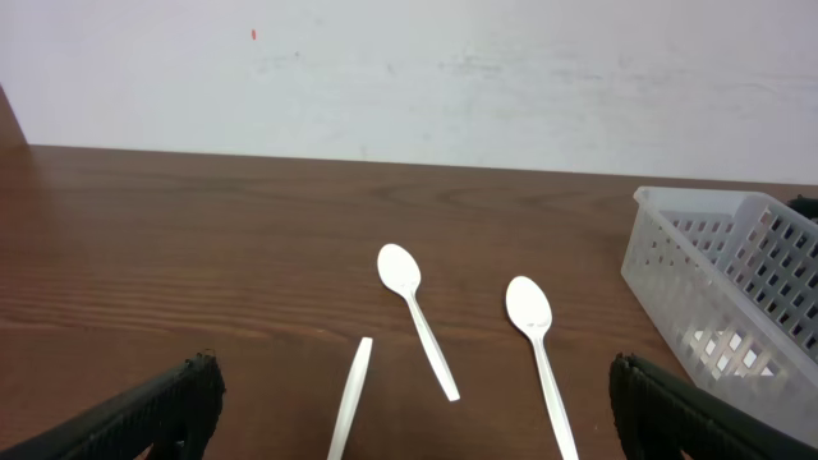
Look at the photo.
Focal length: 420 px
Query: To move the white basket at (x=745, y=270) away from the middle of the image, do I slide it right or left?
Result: right
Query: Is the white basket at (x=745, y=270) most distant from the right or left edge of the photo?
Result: left
